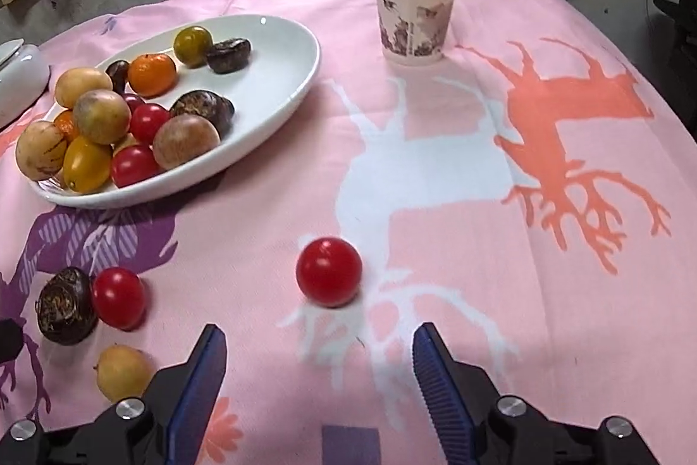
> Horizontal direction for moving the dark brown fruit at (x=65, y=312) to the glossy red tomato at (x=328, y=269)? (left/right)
Right.
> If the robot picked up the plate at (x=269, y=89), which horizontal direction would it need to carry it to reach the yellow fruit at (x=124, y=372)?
Left.
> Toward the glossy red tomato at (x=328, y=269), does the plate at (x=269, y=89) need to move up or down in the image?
Down.
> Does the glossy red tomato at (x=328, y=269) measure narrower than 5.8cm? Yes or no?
Yes.
